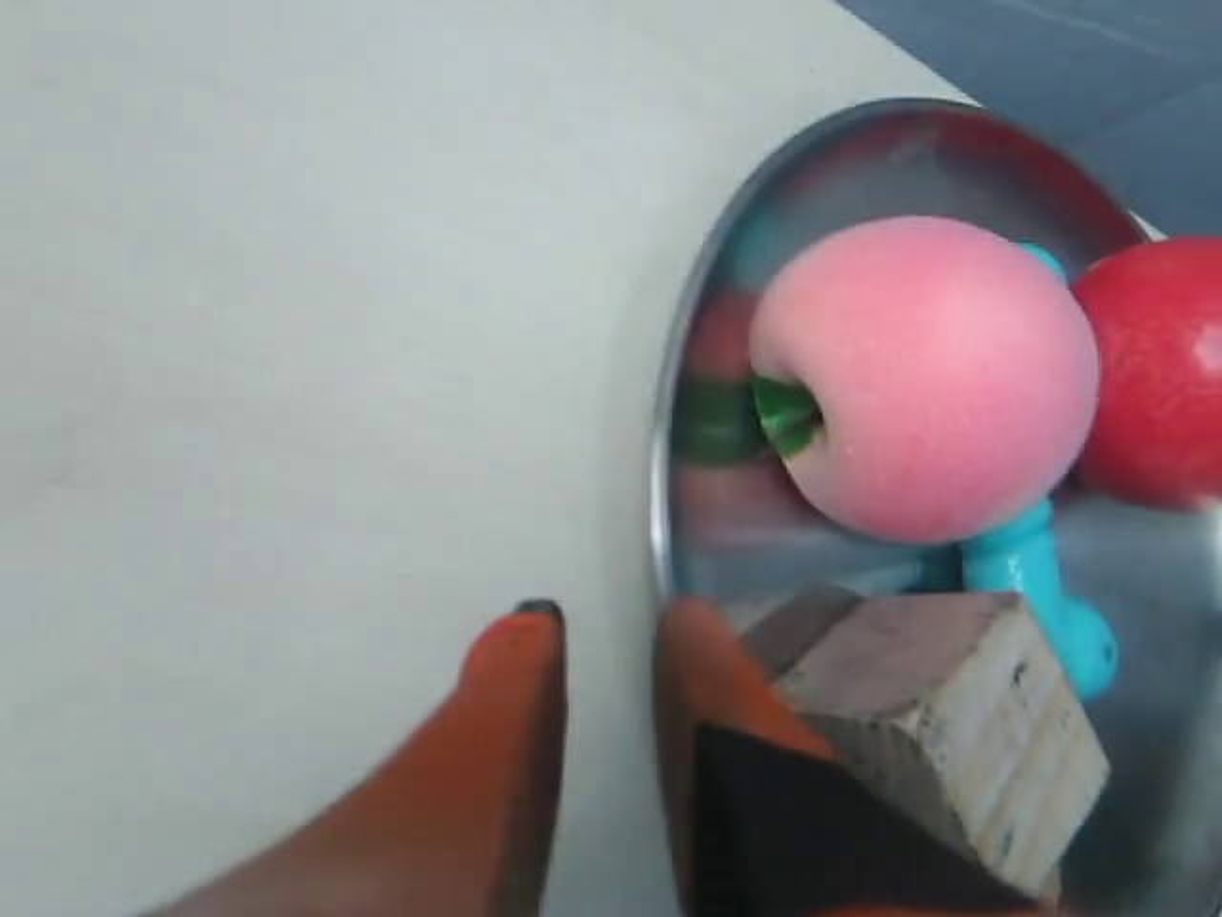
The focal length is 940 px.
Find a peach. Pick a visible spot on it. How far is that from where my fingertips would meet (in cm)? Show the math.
Where the fingertips would meet: at (620, 666), depth ≈ 12.0 cm
Peach: at (927, 358), depth ≈ 20.7 cm
Ahead = object depth - fingertip depth = 20.7 - 12.0 = 8.7 cm
Right of the fingertips ≈ 6.8 cm
Down from the fingertips ≈ -4.5 cm
Straight-line distance = √(ahead² + right² + down²) = √(8.7² + 6.8² + (-4.5)²) = 11.9 cm
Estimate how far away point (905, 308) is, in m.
0.211
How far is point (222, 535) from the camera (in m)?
0.180
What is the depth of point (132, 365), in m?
0.178
